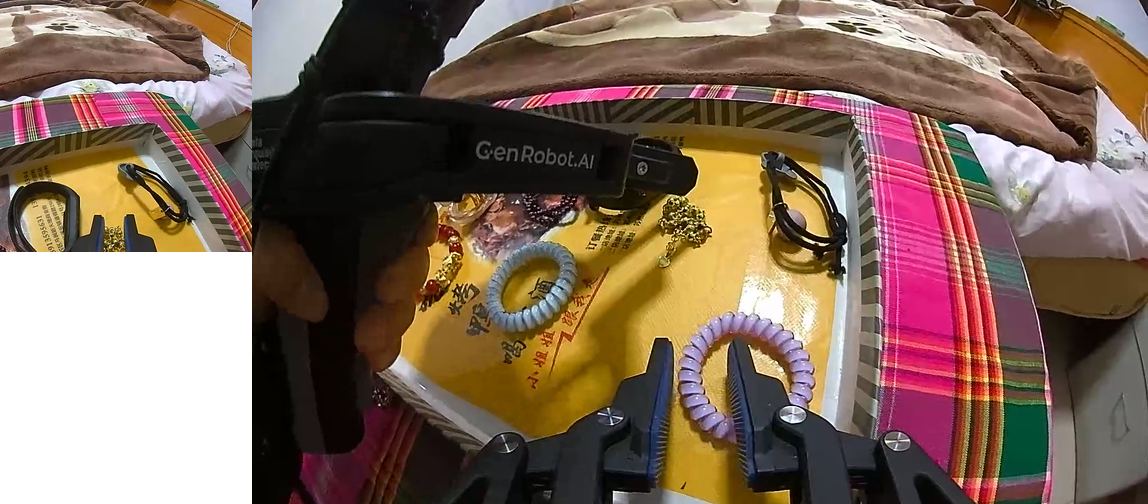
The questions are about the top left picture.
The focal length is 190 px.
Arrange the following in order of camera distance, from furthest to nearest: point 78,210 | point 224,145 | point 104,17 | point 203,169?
1. point 104,17
2. point 224,145
3. point 203,169
4. point 78,210

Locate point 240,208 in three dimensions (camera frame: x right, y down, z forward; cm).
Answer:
(15.5, 9.9, 20.4)

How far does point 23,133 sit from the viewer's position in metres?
0.187

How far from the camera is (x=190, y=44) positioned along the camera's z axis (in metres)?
0.929

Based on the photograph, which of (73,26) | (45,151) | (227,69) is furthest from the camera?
(227,69)

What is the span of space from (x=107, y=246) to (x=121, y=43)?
0.704 metres

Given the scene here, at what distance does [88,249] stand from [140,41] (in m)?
0.881

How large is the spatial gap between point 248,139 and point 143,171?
895 millimetres

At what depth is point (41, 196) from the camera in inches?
5.47

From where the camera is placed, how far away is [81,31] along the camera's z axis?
0.699 metres

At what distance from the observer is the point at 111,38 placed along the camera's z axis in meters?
0.697

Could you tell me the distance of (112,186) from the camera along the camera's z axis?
16.9 cm

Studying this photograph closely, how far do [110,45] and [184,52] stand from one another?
39.3cm

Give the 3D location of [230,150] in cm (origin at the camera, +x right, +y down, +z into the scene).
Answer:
(56.8, 10.6, 93.2)

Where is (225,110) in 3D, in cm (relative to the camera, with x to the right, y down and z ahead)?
(36.7, -7.3, 65.2)

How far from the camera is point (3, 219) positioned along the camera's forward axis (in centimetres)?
11.3

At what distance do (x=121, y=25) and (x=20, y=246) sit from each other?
3.968ft

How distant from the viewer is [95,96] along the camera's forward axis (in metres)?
0.275

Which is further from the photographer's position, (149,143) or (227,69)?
(227,69)

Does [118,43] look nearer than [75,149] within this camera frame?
No

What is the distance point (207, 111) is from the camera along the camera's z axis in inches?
22.56

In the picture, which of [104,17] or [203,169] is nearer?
[203,169]

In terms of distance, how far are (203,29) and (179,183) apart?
152.2 cm
